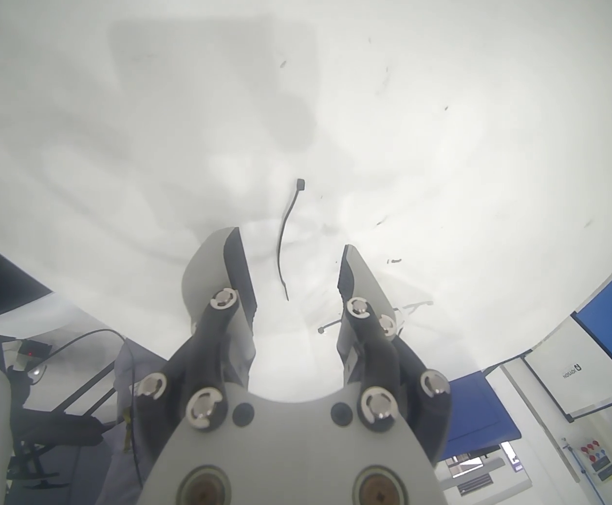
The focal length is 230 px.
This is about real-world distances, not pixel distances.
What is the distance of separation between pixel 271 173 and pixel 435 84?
0.08 metres

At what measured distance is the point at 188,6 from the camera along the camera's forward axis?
0.205ft

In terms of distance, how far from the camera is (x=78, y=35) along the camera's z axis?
59 mm

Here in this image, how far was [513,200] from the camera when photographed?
0.513 ft

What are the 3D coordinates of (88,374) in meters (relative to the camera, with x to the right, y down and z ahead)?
(-1.350, 0.759, 1.308)

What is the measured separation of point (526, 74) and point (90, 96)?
0.18 meters

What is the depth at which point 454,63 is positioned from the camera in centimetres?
9.0

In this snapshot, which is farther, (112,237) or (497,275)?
(497,275)

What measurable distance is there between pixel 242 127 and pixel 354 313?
84 millimetres

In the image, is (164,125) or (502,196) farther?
(502,196)

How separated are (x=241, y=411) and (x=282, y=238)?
0.292 ft

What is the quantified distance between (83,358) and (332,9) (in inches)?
73.44

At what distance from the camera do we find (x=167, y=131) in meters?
0.08

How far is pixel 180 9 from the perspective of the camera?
0.06 metres

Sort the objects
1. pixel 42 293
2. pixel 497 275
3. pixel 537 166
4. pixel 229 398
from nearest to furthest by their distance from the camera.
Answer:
pixel 229 398 < pixel 537 166 < pixel 497 275 < pixel 42 293

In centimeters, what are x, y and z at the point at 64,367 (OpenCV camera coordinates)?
(-142.4, 68.0, 122.2)

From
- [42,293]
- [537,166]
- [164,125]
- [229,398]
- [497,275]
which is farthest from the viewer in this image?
[42,293]

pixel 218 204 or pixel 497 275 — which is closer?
pixel 218 204

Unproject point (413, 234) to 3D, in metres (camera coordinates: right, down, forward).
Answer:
(0.072, -0.012, 0.158)

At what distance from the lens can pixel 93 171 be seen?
0.09m

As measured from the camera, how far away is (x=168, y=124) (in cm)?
8.3

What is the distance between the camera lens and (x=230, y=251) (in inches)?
4.15

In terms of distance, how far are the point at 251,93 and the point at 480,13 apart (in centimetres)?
9.2
